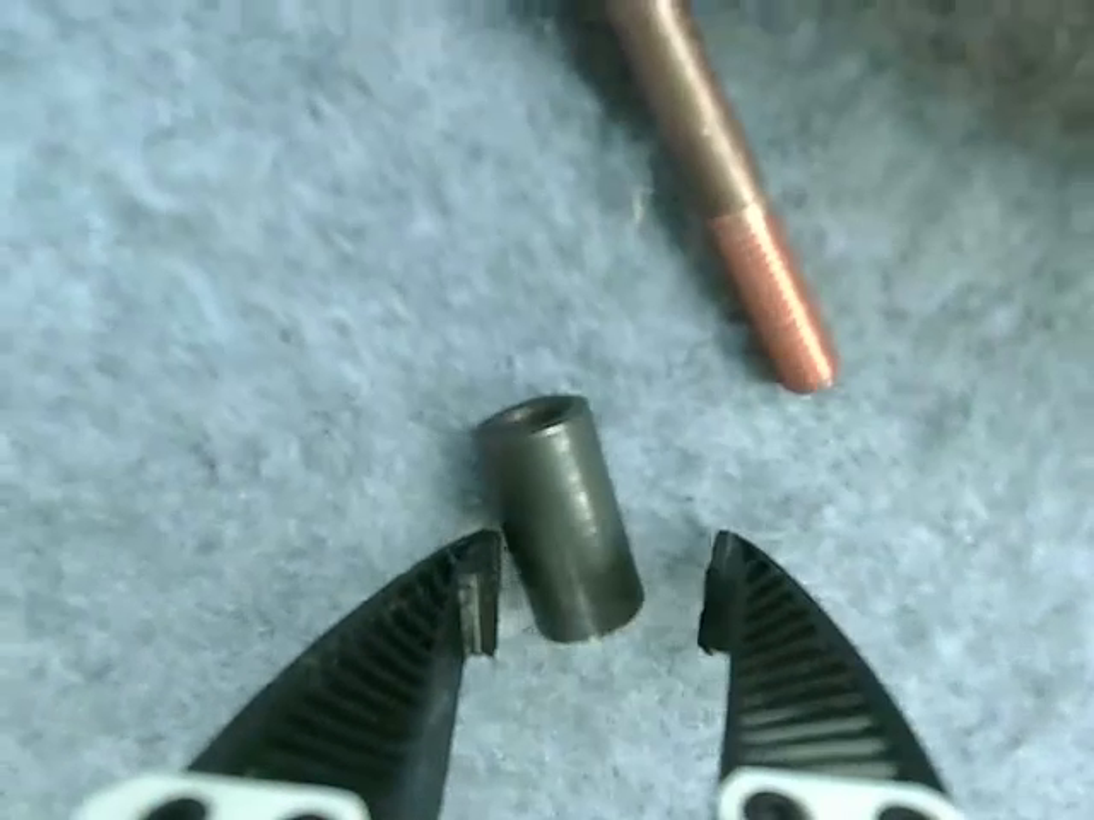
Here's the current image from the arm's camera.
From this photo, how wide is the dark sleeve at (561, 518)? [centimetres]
roughly 1.7 centimetres
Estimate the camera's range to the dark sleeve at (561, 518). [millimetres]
Roughly 108 millimetres.
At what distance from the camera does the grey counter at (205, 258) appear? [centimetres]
11.4 centimetres, roughly.
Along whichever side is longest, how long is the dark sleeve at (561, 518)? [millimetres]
It's about 36 millimetres long.
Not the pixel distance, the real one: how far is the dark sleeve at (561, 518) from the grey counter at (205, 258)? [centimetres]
Somewhere around 6.4 centimetres.
